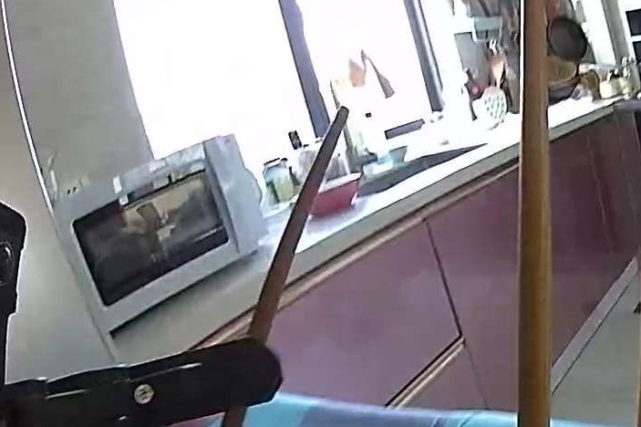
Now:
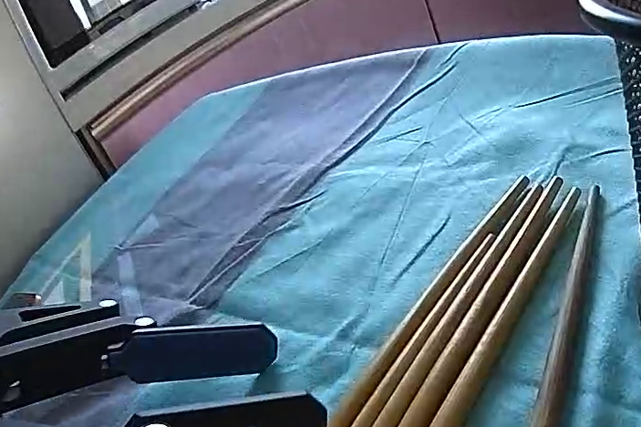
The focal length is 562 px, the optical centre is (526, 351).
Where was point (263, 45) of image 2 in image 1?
[300, 321]
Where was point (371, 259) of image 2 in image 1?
out of view
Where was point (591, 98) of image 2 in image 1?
out of view
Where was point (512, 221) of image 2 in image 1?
out of view
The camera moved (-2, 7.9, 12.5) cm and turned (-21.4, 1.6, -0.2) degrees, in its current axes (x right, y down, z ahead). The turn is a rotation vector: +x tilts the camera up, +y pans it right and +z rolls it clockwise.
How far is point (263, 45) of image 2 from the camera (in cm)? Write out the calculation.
Match in image 1: (300, 321)
Lens distortion: too large to triangulate
Estimated depth ≈ 68.7 cm
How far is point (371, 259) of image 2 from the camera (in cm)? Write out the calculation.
Match in image 1: out of view, so can't triangulate
Estimated depth ≈ 21.1 cm
